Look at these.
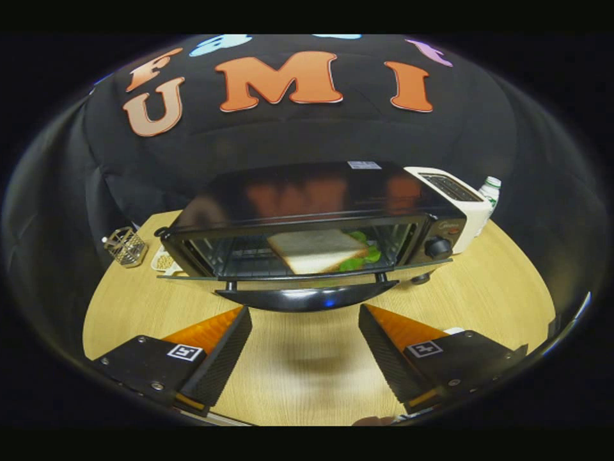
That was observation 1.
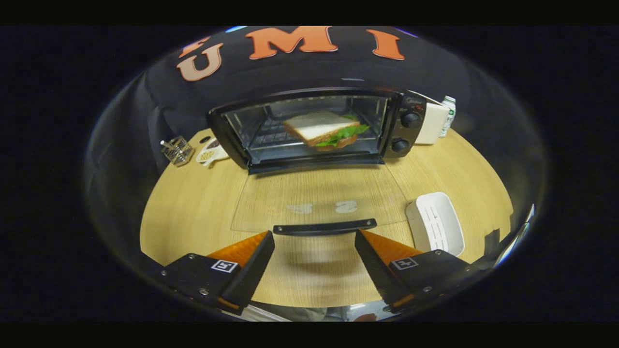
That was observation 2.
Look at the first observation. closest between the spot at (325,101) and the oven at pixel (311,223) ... the oven at pixel (311,223)
